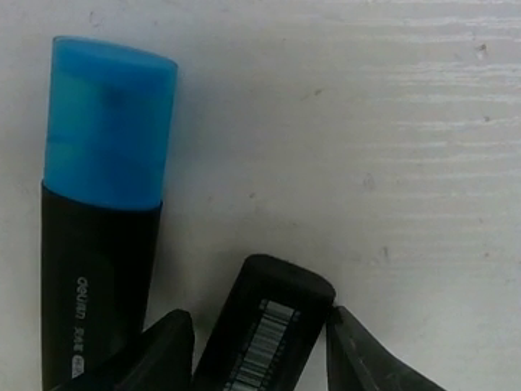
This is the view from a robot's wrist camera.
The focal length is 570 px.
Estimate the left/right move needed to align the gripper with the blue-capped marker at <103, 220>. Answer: Left: 3.3 centimetres.
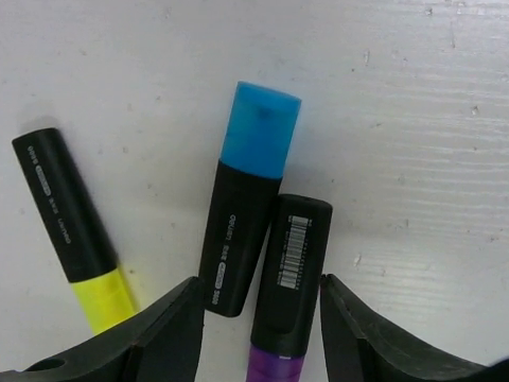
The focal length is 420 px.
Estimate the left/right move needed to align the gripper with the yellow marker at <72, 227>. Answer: Left: 9.0 centimetres.
